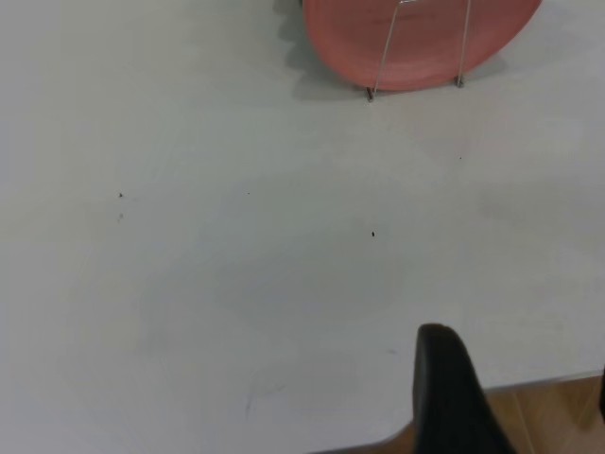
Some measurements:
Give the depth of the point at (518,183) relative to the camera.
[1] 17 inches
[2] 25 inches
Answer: 1
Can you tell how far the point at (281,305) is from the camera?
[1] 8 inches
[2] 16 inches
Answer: 2
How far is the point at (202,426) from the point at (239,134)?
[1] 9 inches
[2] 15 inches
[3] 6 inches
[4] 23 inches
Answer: 1
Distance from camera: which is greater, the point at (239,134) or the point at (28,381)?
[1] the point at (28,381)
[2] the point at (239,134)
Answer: 2
